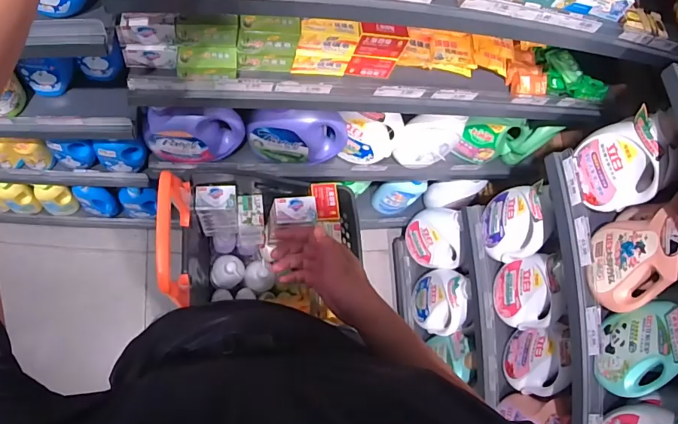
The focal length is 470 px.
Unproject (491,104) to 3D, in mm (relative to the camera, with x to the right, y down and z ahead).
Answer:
(332, -214, 937)

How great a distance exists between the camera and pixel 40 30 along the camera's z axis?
54.1 centimetres

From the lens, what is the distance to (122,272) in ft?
4.779

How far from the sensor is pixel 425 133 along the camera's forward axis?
1.133m

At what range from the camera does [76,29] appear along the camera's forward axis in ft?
1.796

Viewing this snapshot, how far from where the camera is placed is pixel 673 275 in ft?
2.355

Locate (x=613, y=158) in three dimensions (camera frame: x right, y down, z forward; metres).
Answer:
(0.570, -0.080, 0.827)

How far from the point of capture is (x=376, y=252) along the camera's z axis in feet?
6.331

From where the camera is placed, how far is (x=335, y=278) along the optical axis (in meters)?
0.566

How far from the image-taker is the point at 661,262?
73.5 centimetres

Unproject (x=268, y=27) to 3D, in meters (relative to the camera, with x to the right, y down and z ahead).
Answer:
(-0.107, -0.290, 0.686)

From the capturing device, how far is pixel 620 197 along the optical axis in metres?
0.852
